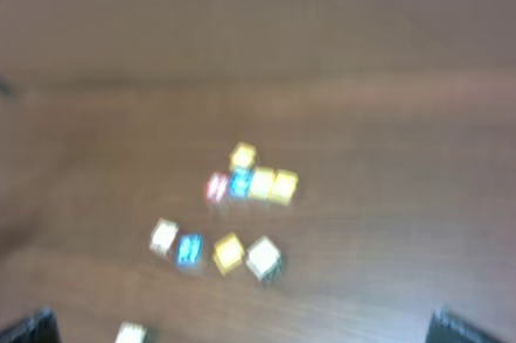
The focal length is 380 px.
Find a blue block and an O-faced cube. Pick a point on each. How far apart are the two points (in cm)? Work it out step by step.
Blue block: at (190, 240), depth: about 49.3 cm
O-faced cube: at (229, 250), depth: about 46.8 cm
Gap in the image plane: about 5.1 cm
Depth gap = 49.3 - 46.8 = 2.5 cm
Straight-line distance = sqrt(gap in the image plane^2 + depth gap^2) = sqrt(5.1^2 + 2.5^2) = 5.7 cm
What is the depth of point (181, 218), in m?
0.556
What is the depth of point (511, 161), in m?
0.448
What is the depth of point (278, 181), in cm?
50.1
